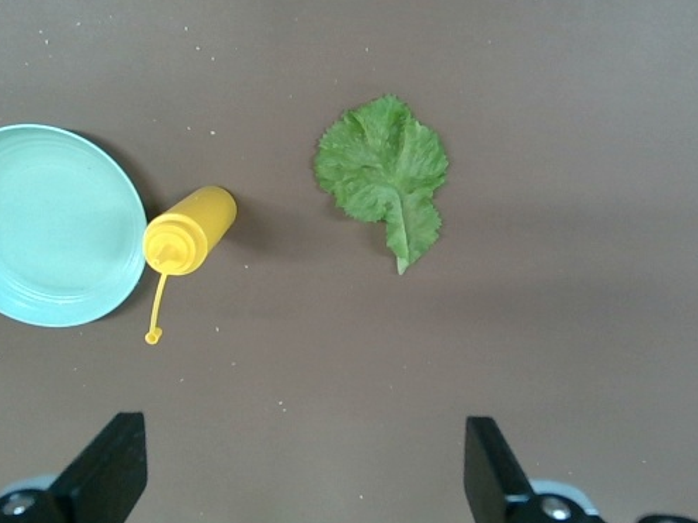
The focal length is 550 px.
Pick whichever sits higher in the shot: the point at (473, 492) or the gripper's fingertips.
In the shot, the gripper's fingertips appear higher than the point at (473, 492).
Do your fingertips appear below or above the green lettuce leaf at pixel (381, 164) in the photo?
The fingertips appear below the green lettuce leaf at pixel (381, 164) in the photo.
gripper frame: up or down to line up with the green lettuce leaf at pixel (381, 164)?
To aim directly at the green lettuce leaf at pixel (381, 164), the end effector must shift, in its own frame, up.
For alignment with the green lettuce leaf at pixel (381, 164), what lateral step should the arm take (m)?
For the green lettuce leaf at pixel (381, 164): 0.048 m right.
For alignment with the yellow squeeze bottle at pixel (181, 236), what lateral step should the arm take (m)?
For the yellow squeeze bottle at pixel (181, 236): 0.104 m left.
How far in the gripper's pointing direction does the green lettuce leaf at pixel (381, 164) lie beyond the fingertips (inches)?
I'd say 14.4 in.
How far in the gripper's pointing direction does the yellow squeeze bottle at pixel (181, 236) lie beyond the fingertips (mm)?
Still 229 mm.
